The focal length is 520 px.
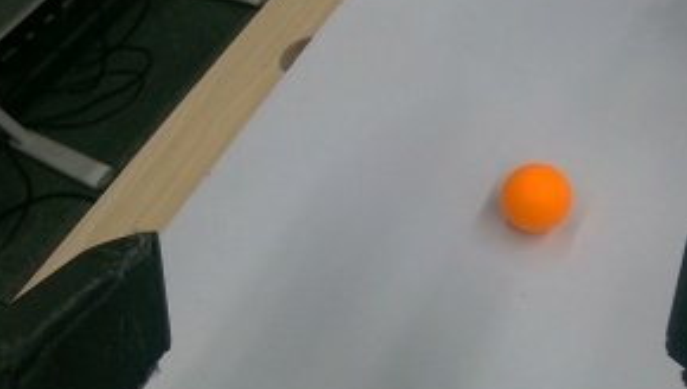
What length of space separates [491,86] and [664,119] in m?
0.119

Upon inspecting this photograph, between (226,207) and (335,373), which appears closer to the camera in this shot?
(335,373)

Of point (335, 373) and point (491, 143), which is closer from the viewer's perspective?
point (335, 373)

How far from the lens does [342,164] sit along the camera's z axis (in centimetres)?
38.0

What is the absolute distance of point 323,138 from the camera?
39.7cm

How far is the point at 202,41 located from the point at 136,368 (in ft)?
5.468

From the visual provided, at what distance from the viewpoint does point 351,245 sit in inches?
13.44

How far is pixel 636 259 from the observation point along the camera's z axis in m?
0.288

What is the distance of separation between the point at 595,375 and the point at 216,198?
0.280 m

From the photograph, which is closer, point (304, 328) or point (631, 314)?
point (631, 314)

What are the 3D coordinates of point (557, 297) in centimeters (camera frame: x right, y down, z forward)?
(12.4, 6.0, 28.8)

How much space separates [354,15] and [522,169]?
24.1cm

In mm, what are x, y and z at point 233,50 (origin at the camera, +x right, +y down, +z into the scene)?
(-107, -140, 516)

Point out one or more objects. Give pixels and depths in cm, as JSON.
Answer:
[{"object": "ball", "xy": [536, 195], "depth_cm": 28.6}]

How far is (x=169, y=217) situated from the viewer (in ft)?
1.370

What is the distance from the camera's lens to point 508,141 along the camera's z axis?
0.354m

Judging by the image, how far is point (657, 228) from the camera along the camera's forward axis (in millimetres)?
294

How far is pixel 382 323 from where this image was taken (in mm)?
307
